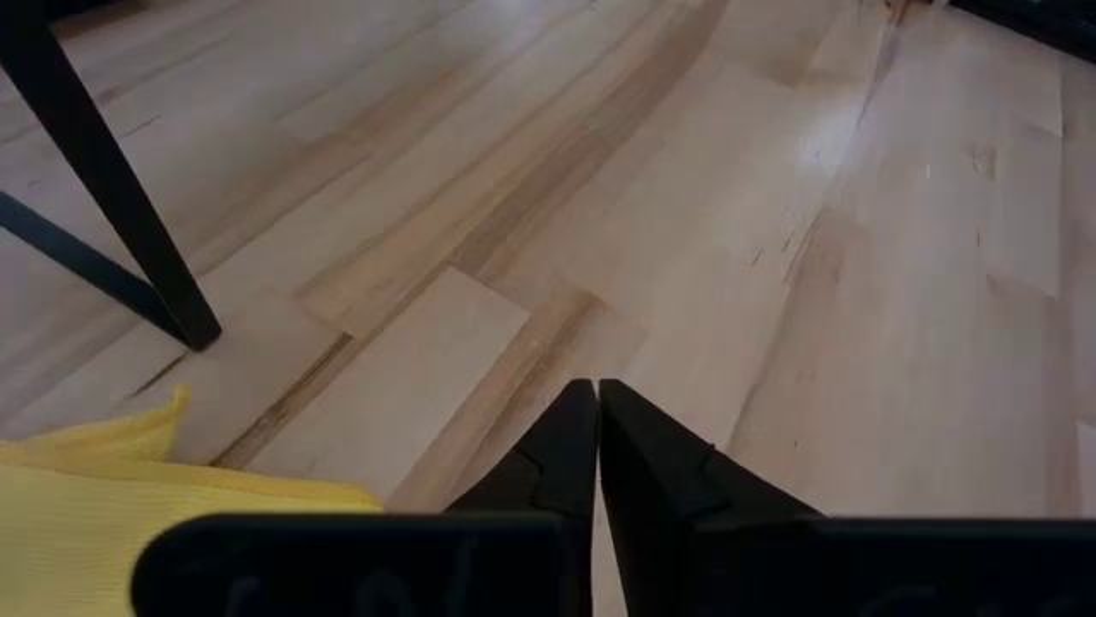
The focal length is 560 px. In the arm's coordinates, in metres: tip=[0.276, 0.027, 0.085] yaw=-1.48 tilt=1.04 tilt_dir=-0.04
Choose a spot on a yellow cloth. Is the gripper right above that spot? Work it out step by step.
Yellow cloth: at (93, 496)
Going straight down, the gripper lands at: (524, 547)
Error right in the picture: about -0.119 m
Error up in the picture: about -0.001 m
Picture right, in the arm's axes = (cos(yaw), sin(yaw)) = (cos(-1.48), sin(-1.48)) = (0.091, -0.996)
Picture up, in the arm's axes = (-sin(yaw), cos(yaw)) = (0.996, 0.091)
Move = error right * picture right + error up * picture up = -0.119 * (0.091, -0.996) + (-0.001) * (0.996, 0.091) = (-0.012, 0.118) m
Goal = tip + move = (0.276, 0.027) + (-0.012, 0.118) = (0.264, 0.145) m
Length of the move = sqrt((-0.012)^2 + 0.118^2) = 0.119 m
Lined up (within 0.02 m)? 0.119 >= 0.02, so no
